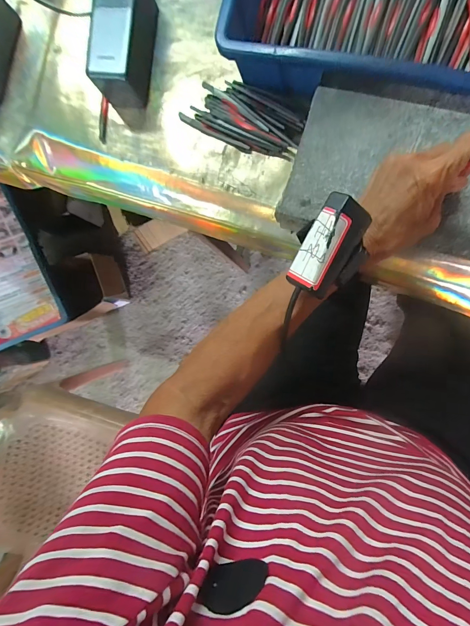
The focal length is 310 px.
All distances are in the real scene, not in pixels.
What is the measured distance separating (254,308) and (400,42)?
1.057 feet

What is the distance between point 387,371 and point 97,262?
2.636ft

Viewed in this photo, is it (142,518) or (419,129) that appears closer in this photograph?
(142,518)

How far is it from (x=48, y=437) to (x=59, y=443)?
0.021m

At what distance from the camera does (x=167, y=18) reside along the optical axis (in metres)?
0.427

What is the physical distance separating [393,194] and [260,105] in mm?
230

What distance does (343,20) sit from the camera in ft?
1.146

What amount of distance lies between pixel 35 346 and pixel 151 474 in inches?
37.47

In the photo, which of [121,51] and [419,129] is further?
[121,51]

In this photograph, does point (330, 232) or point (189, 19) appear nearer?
point (330, 232)

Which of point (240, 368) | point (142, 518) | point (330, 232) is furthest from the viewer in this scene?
point (240, 368)

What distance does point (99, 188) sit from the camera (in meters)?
0.475

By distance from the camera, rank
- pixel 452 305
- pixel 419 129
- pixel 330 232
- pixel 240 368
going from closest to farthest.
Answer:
pixel 330 232 < pixel 240 368 < pixel 419 129 < pixel 452 305

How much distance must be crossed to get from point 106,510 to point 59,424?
1.702ft

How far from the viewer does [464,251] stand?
0.961 ft

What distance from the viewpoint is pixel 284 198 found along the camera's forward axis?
0.335 metres

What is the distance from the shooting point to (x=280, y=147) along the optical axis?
39.1 cm

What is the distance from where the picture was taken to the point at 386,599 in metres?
0.144

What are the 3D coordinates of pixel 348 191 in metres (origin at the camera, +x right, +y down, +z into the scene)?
(0.120, -0.124, 0.323)

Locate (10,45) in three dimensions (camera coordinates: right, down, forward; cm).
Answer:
(-30.2, -36.0, 48.6)

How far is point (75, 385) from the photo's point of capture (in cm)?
74.6

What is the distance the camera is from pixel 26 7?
0.497 meters

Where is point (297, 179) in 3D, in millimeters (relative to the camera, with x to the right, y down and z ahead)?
(68, -137, 332)
